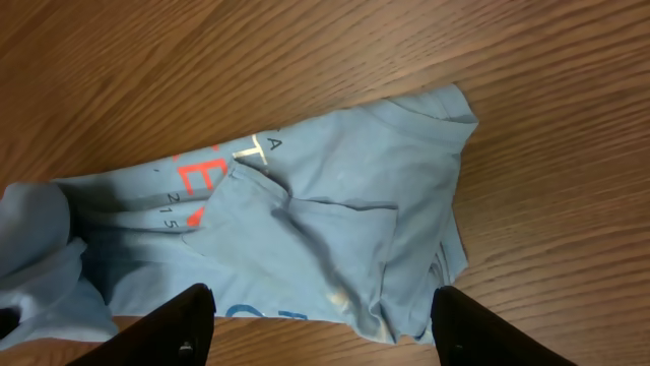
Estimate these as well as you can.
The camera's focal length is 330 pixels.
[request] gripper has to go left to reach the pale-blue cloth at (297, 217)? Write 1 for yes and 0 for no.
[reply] 1
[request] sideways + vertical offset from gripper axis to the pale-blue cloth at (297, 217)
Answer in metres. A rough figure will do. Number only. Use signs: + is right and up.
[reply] -0.02, -0.08
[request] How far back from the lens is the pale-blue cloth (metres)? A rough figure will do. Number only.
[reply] 0.30
